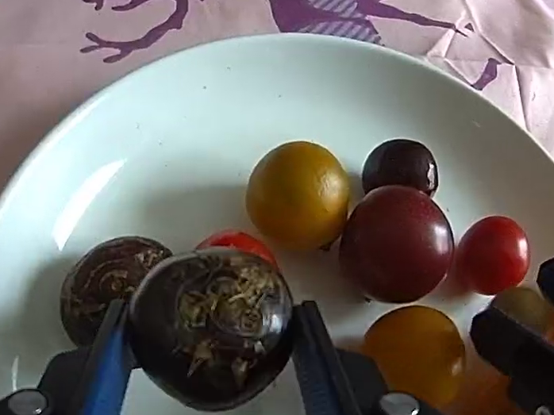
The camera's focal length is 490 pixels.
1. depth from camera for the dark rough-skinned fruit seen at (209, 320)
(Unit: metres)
0.103 metres
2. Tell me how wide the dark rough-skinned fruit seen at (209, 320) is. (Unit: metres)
0.037 metres
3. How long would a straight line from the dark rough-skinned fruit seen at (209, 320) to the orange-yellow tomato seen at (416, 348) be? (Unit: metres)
0.070 metres
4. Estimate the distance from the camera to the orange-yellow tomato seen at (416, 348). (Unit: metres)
0.131 metres
